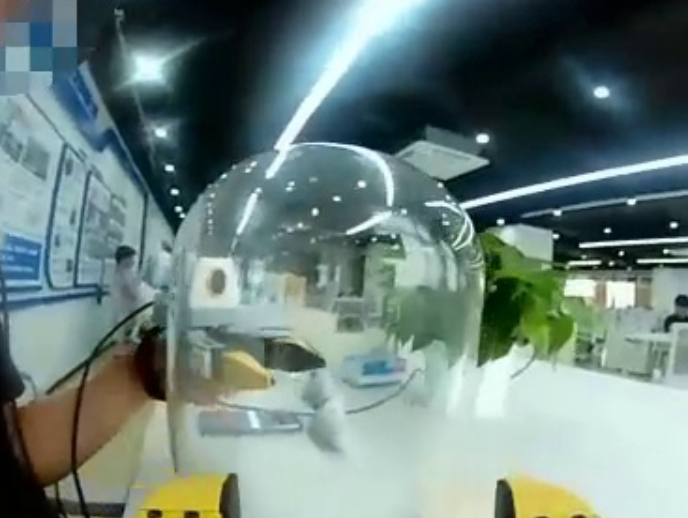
I'm checking: the potted plant at [514, 306] further than 1 m from the camera? Answer yes or no.
=> no
please estimate depth for pixel [122, 6]
[m]
=> approx. 2.23 m
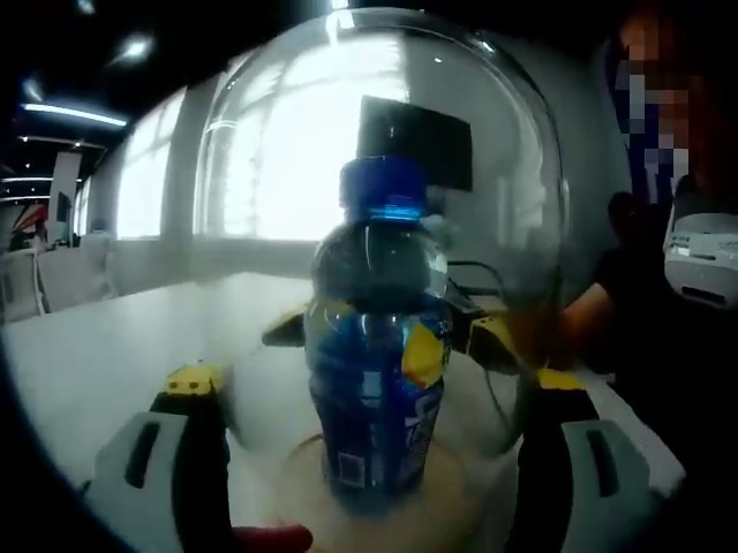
I'm checking: pixel [401, 456] further than 0.2 m from the camera? Answer yes or no.
=> no
please estimate depth for pixel [190, 114]
[m]
=> approx. 1.55 m
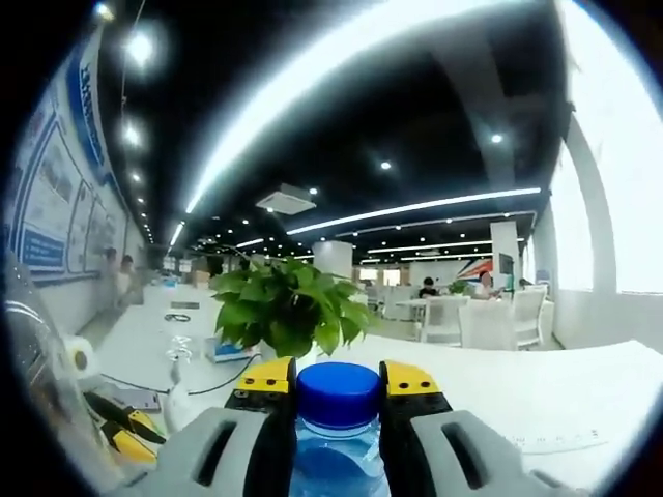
I'm checking: pixel [333, 237] further than 3 m from the camera? Answer yes or no.
=> yes
please estimate depth for the blue cap at [338, 386]
[m]
=> approx. 0.08 m
